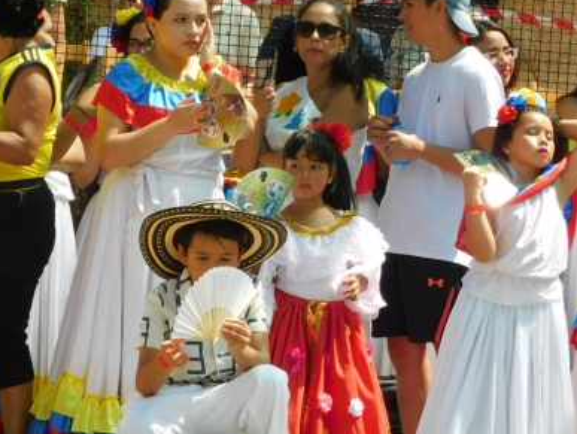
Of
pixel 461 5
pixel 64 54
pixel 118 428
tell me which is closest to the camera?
pixel 118 428

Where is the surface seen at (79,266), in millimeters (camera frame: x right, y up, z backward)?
(-875, -206, -15357)

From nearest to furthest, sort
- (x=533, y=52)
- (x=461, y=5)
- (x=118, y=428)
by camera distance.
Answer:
1. (x=118, y=428)
2. (x=461, y=5)
3. (x=533, y=52)

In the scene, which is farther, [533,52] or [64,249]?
[533,52]

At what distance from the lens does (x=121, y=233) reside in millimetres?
15168

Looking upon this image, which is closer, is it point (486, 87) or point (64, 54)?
point (486, 87)

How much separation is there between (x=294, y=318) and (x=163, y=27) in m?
1.33

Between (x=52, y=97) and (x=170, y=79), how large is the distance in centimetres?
94

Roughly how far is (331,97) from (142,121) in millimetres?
1117

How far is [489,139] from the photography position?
15151 mm

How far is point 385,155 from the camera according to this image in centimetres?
1501

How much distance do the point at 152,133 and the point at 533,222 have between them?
160 centimetres

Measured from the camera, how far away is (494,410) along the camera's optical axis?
552 inches

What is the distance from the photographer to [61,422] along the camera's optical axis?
14.8 m

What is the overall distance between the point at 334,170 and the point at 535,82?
579 centimetres

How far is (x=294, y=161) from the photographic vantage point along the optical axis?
14.9 metres

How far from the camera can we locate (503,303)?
1427cm

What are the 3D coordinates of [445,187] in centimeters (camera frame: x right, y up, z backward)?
(66, 13, -1536)

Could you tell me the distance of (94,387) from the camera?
14.9 metres

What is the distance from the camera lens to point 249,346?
13.0 m

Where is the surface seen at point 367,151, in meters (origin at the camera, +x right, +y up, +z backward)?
(0.35, 0.29, -16.40)

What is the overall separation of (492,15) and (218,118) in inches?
213
